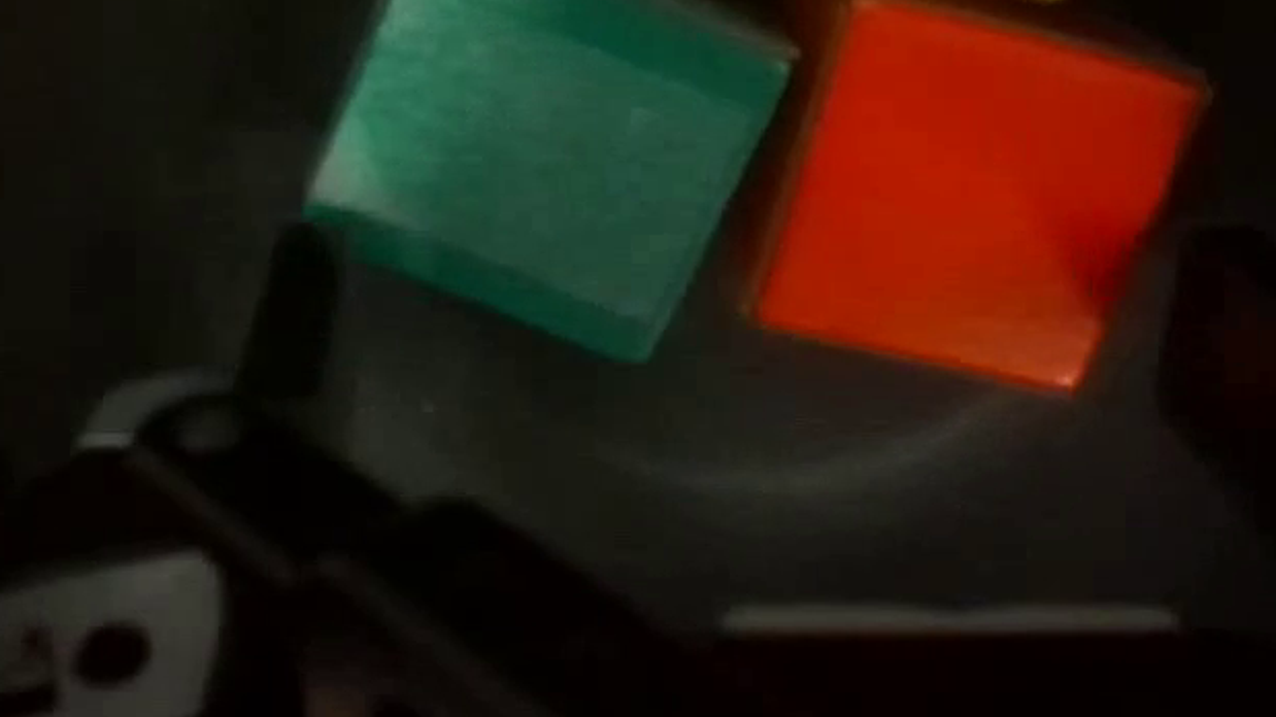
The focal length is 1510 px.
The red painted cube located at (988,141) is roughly 3.8 centimetres across.
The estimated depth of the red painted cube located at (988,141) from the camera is 15.0 centimetres.
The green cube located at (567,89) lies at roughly 15.1 centimetres from the camera.
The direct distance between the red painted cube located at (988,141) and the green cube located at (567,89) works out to 4.2 centimetres.
